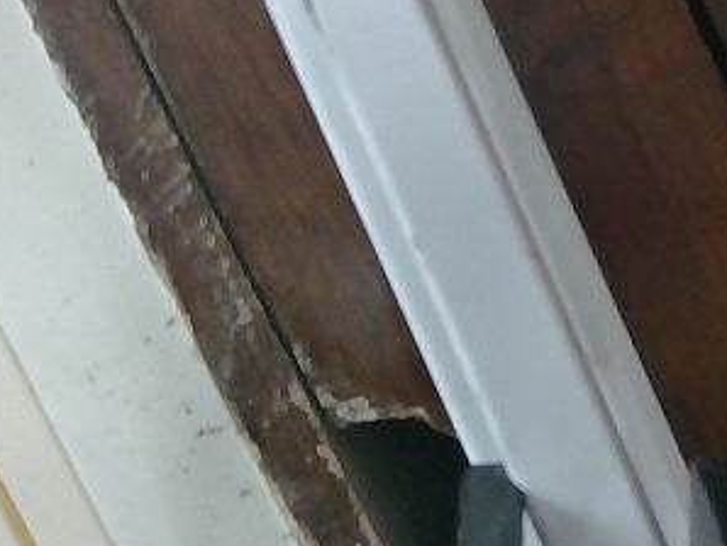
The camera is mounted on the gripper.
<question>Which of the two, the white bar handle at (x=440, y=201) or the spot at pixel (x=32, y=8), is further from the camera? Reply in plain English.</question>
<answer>The spot at pixel (x=32, y=8).</answer>
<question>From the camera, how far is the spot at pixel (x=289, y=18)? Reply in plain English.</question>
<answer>Close to 15.5 cm.</answer>
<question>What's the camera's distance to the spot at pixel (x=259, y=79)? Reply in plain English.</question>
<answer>That's 17.6 cm.</answer>
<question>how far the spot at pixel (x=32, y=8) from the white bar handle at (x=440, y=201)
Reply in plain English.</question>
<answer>I get 7.7 cm.</answer>
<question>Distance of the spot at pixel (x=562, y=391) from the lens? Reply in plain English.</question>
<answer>The camera is 14.5 cm from the spot at pixel (x=562, y=391).</answer>
